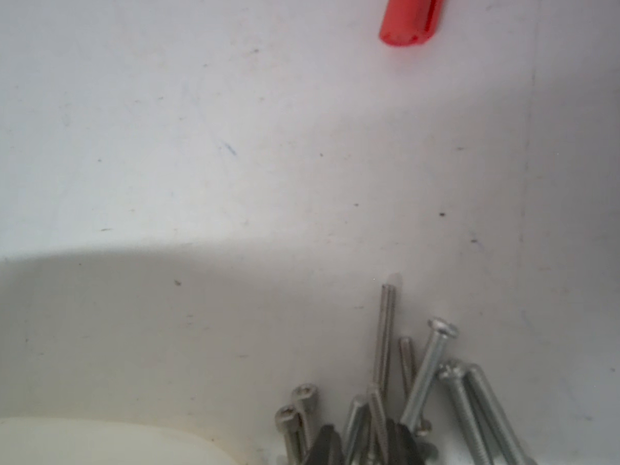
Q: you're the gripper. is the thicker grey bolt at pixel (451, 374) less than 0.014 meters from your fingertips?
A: Nope.
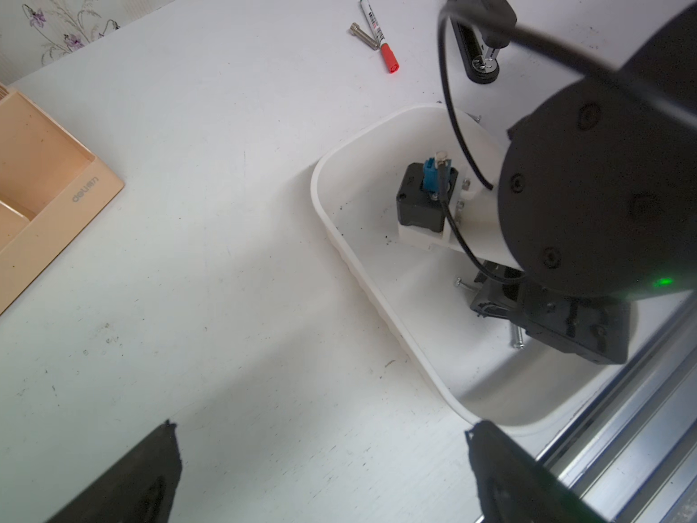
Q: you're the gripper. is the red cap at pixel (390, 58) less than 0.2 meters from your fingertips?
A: Nope.
